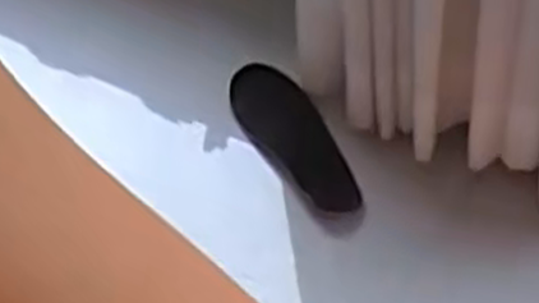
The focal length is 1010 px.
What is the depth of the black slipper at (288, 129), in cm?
116.3
